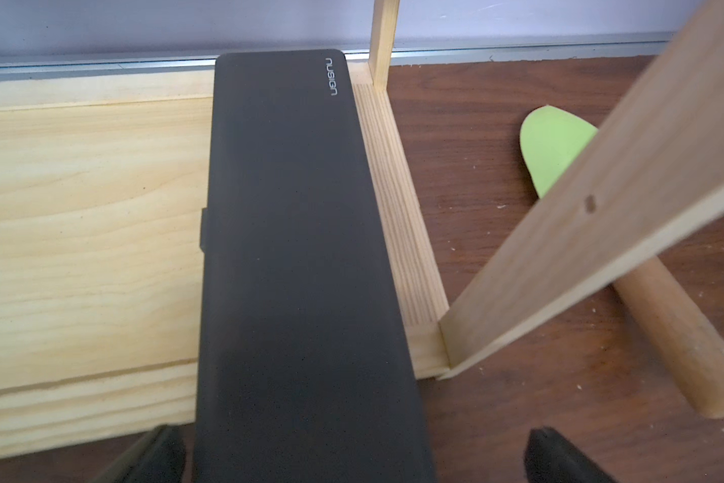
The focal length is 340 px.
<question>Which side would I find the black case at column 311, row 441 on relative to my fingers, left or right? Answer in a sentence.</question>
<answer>I'm going with left.</answer>
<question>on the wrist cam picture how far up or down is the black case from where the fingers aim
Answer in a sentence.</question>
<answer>It's 0.6 cm down.</answer>
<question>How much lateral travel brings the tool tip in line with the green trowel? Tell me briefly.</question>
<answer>From here, 14.4 cm to the right.</answer>
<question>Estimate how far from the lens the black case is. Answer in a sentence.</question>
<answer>It's 9.9 cm away.</answer>
